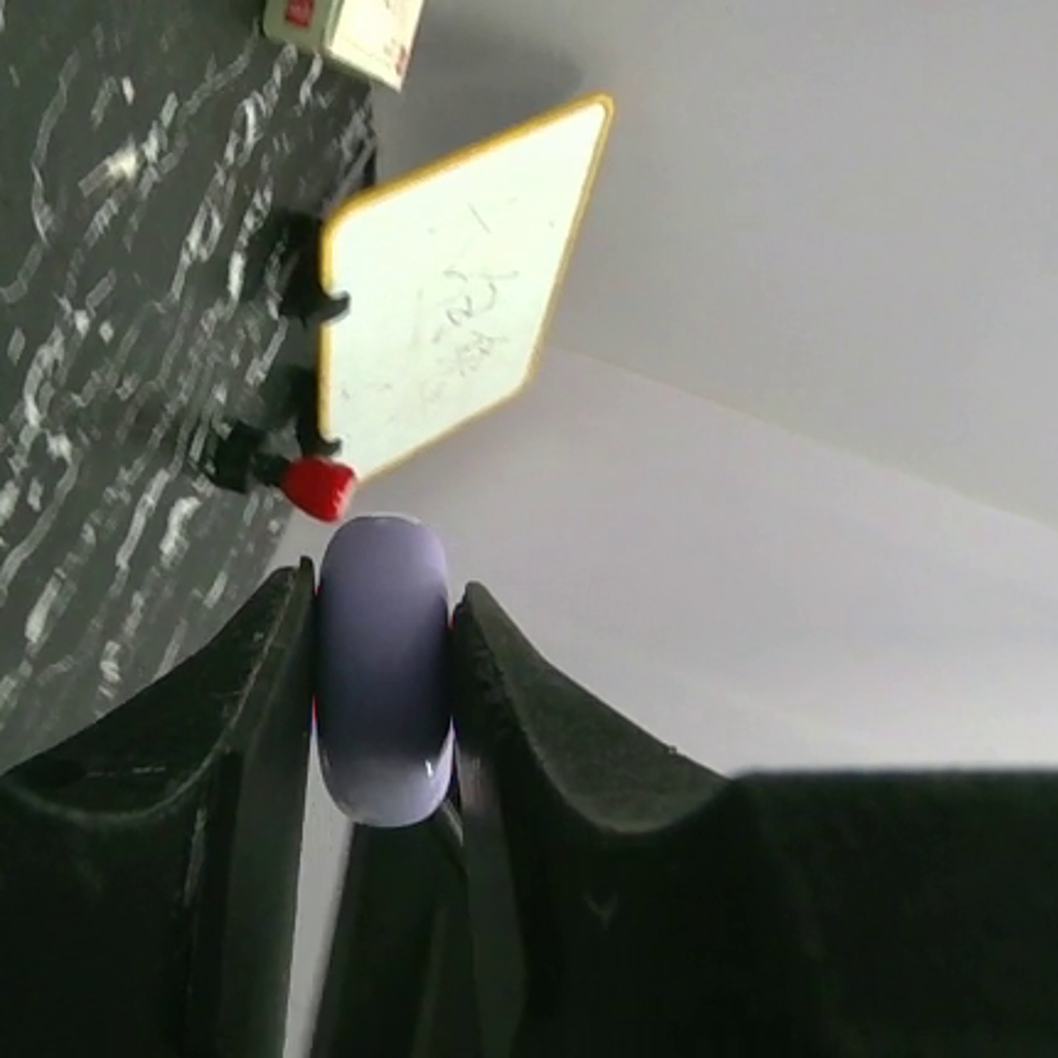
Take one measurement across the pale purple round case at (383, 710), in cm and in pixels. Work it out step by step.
True size ≈ 4.3 cm
Opposite edges: (380, 517), (385, 825)
Apparent size = √((385 - 380)² + (825 - 517)²) = 308 px
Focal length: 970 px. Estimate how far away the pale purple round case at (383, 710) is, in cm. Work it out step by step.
Distance from the camera = focal length × true size / apparent size = 970 × 4.3 / 308 = 13.5 cm
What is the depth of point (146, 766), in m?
0.078
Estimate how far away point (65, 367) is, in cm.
35.3
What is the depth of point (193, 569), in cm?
57.7
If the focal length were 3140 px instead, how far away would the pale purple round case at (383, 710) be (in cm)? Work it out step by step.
Distance from the camera = focal length × true size / apparent size = 3140 × 4.3 / 308 = 43.8 cm
